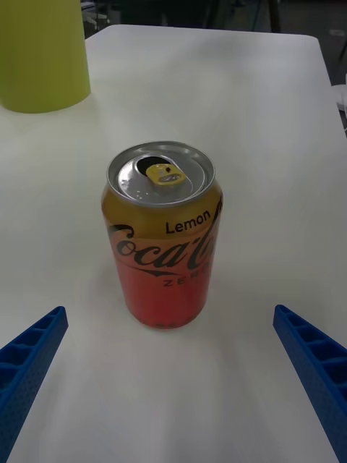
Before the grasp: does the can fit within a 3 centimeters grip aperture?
nope
